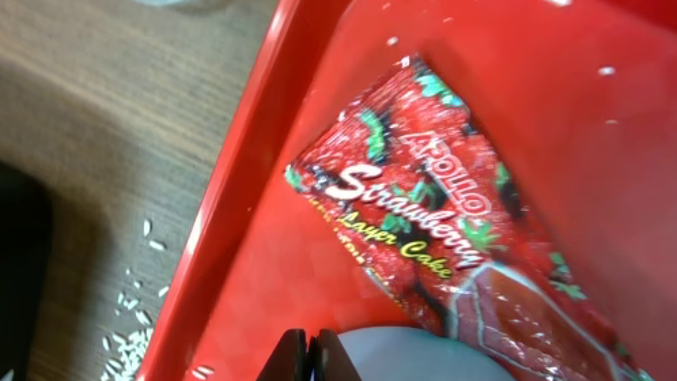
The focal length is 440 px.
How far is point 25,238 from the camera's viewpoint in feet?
0.50

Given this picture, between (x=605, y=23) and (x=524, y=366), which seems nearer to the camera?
(x=605, y=23)

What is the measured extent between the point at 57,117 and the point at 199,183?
5.8 cm

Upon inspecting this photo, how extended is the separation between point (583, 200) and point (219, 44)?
0.12 meters

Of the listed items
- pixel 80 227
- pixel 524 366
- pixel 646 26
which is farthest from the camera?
pixel 80 227

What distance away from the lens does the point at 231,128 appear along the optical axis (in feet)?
0.42

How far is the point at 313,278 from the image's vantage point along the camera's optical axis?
156 mm

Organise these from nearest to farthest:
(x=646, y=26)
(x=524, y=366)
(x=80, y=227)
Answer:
(x=646, y=26), (x=524, y=366), (x=80, y=227)

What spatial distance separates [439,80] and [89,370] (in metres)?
0.19

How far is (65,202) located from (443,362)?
0.489 ft

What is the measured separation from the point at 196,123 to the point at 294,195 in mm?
42

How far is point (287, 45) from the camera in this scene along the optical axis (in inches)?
4.73

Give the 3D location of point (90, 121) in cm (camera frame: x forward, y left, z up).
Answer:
(15.3, 8.9, 2.5)

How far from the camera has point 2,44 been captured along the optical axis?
0.488ft

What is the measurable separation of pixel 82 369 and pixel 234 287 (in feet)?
0.31

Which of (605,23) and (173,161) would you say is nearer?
(605,23)

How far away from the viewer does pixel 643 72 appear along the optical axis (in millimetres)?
121

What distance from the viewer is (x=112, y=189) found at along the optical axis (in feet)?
0.53

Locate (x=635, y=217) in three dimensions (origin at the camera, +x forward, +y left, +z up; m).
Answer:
(0.133, -0.087, -0.008)

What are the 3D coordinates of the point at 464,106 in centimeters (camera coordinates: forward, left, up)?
(12.3, -3.4, 2.3)

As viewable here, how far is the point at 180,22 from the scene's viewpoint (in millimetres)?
138

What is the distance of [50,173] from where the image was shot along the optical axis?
0.535 ft

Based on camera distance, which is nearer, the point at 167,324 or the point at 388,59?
the point at 388,59
